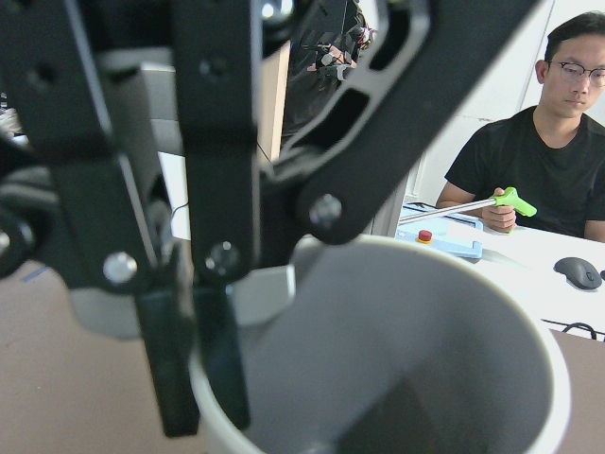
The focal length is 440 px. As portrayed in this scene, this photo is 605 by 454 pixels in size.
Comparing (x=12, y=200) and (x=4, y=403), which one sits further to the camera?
(x=4, y=403)

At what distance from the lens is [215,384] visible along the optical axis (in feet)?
0.300

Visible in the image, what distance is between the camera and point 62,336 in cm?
45.7

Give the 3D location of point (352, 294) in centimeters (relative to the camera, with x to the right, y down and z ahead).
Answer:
(1.7, 2.4, 15.0)

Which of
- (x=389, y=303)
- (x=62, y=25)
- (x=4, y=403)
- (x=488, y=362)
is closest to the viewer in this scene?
(x=62, y=25)

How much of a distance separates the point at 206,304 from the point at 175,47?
0.046 metres

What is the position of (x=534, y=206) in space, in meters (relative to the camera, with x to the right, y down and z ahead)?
(0.691, -0.057, 1.308)

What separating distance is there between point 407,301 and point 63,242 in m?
0.104

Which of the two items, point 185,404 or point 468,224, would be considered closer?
point 185,404

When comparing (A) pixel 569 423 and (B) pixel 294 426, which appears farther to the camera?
(A) pixel 569 423

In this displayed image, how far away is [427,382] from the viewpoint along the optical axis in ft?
0.476

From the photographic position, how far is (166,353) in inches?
3.42

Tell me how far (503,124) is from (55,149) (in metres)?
1.478

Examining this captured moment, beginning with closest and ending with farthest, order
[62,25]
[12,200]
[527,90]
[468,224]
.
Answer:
[62,25], [12,200], [468,224], [527,90]

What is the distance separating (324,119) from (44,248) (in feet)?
0.213

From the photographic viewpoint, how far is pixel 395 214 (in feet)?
1.811

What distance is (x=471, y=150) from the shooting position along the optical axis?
1382 millimetres

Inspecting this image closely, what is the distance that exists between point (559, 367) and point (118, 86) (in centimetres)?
11.0

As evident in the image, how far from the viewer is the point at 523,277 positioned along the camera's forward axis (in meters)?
0.921

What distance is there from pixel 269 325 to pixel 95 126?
8.3 centimetres

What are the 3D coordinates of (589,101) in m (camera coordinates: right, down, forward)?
(0.777, -0.337, 1.184)

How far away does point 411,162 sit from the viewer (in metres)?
0.087

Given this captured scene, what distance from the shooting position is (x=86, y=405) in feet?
1.257
